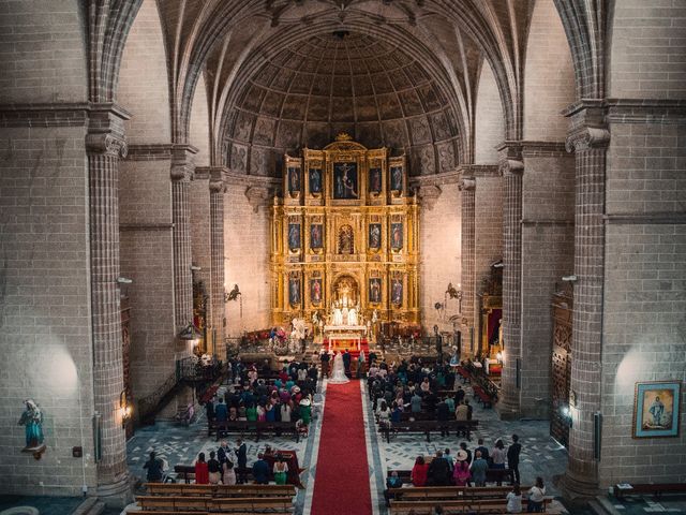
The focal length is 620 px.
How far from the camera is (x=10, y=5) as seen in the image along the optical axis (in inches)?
571

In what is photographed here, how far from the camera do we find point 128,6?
15.1 meters

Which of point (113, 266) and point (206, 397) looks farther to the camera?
point (206, 397)

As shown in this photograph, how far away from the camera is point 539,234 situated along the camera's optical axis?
21719 mm

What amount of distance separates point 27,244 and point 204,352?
14116 mm

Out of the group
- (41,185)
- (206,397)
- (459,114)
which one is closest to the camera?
(41,185)

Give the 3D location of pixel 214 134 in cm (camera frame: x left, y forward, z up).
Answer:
(619, 2970, 593)

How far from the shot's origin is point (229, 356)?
105 feet

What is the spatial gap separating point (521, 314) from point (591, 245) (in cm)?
699

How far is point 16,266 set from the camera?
49.3ft

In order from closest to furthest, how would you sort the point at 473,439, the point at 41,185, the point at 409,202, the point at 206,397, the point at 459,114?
the point at 41,185 < the point at 473,439 < the point at 206,397 < the point at 459,114 < the point at 409,202

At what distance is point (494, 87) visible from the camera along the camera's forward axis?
94.6ft

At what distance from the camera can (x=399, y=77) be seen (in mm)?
35375

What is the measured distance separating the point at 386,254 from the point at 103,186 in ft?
78.6

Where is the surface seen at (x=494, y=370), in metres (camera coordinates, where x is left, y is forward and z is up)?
(-6.84, 27.72, -5.10)

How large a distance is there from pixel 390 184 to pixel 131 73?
61.9 ft

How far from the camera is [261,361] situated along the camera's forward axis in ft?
103

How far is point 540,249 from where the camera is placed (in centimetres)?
2167

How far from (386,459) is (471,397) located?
871cm

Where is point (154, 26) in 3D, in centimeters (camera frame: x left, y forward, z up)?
(634, 2072, 778)

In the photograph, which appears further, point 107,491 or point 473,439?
point 473,439

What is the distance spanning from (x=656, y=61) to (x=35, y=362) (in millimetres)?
16756

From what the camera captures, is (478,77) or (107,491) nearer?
(107,491)
